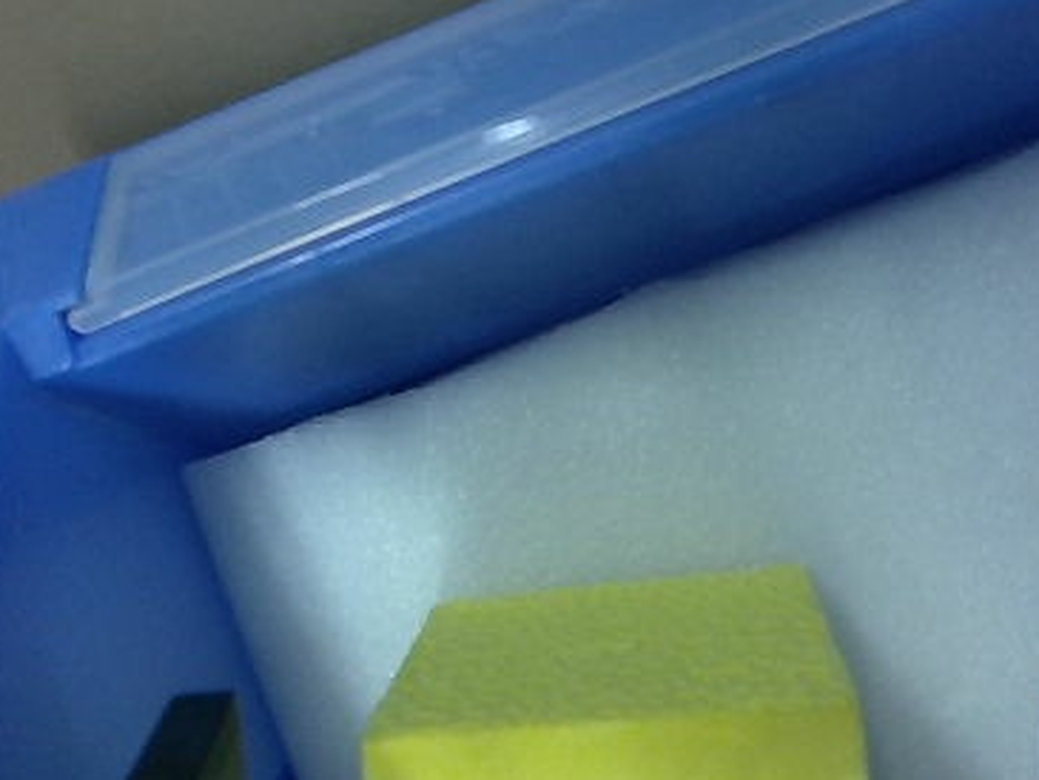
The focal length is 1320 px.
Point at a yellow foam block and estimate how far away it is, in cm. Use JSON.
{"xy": [630, 755], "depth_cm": 15.6}
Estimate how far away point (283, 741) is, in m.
0.221
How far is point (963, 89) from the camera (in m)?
0.196
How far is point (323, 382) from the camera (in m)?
0.217
